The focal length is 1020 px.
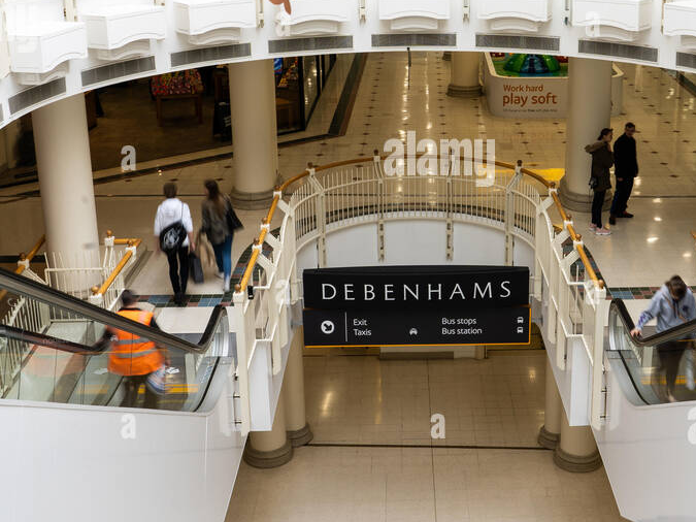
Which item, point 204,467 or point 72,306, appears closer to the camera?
point 72,306

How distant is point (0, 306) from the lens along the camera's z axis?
4570 millimetres

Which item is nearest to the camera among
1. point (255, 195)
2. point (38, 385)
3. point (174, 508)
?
point (38, 385)

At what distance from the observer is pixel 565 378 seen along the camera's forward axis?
10.4 m

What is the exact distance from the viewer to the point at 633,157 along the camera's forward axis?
42.9 feet

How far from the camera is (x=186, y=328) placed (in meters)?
10.8

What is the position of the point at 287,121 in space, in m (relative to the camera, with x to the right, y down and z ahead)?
(-1.17, -2.71, 19.87)

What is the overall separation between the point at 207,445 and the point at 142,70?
4.71 meters

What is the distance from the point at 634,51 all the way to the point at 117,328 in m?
7.46

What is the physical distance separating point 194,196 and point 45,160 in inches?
148

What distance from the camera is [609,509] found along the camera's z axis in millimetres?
12408

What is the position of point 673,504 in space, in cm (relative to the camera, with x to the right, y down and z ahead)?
(230, 172, 714)

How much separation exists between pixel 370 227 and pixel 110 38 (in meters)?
4.39

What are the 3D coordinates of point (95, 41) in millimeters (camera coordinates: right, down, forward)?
(-2557, -2234, 10575)

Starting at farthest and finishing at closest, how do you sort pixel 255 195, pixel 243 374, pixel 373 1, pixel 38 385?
pixel 255 195
pixel 373 1
pixel 243 374
pixel 38 385

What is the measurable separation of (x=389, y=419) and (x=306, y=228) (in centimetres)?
315

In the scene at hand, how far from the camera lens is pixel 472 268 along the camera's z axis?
12.3 m

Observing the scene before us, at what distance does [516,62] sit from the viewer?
20728 millimetres

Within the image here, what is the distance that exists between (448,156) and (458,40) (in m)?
3.86

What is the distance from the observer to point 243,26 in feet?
37.8

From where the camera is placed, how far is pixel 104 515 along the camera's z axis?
5702 mm

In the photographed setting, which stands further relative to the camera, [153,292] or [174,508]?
[153,292]

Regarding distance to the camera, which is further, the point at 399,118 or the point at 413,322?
the point at 399,118
